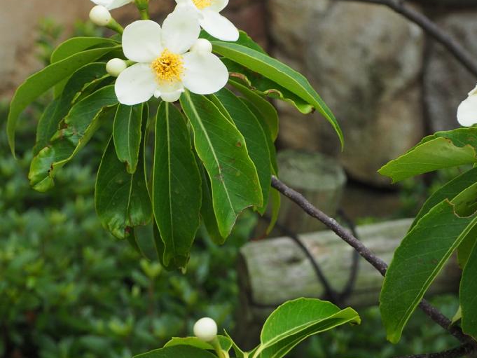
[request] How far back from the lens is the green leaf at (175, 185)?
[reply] 76.9 centimetres
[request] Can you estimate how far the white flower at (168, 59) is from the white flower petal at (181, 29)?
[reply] 1.9 centimetres
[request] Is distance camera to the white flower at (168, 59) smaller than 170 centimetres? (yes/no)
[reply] yes
